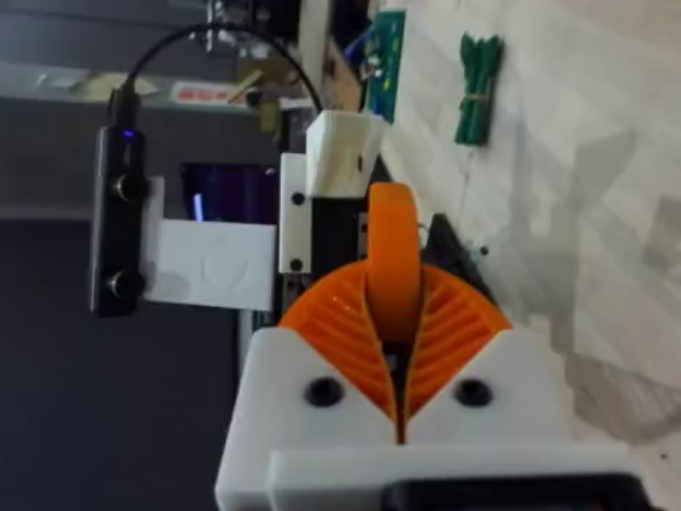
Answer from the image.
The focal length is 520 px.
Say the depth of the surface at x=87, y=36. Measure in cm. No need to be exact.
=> Approx. 431 centimeters.
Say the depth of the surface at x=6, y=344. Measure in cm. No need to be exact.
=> Approx. 332 centimeters.
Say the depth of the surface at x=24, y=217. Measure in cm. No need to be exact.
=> Approx. 406 centimeters.
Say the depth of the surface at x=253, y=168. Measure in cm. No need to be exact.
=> Approx. 241 centimeters.
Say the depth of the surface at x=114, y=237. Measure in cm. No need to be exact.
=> Approx. 36 centimeters.
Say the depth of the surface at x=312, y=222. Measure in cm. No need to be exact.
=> Approx. 32 centimeters.
